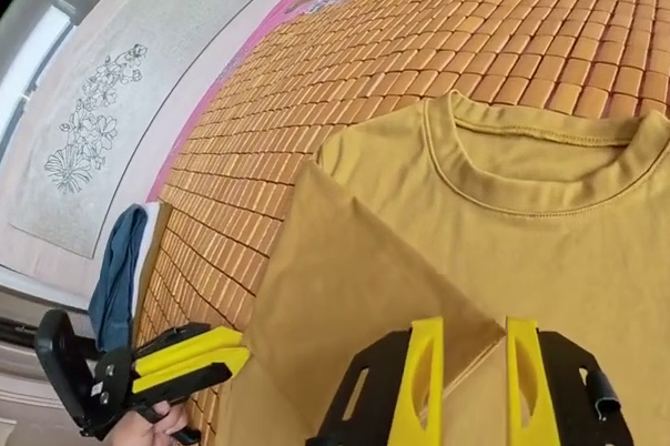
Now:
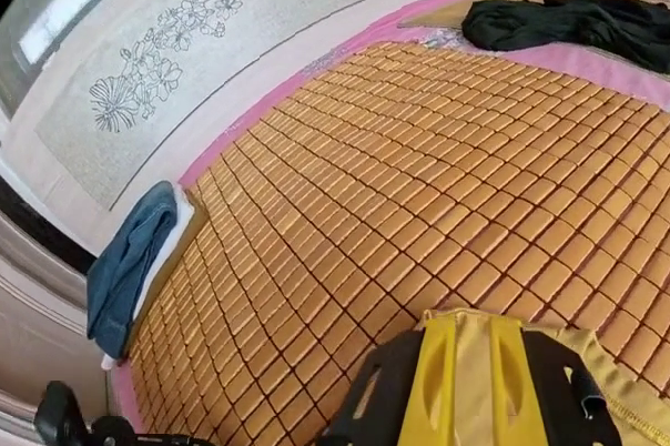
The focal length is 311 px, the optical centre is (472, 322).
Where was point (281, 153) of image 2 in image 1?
[216, 134]
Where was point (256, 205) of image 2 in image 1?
[206, 174]
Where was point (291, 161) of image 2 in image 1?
[224, 133]
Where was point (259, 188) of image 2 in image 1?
[205, 163]
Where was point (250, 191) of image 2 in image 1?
[199, 170]
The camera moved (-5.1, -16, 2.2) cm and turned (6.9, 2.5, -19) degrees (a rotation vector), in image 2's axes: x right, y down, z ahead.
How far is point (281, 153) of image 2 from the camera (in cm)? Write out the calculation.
Match in image 1: (216, 134)
Lens distortion: too large to triangulate
Depth by eye ≈ 38.8 cm
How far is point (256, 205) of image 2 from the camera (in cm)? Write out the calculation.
Match in image 1: (206, 174)
Lens distortion: too large to triangulate
Depth by eye ≈ 35.0 cm
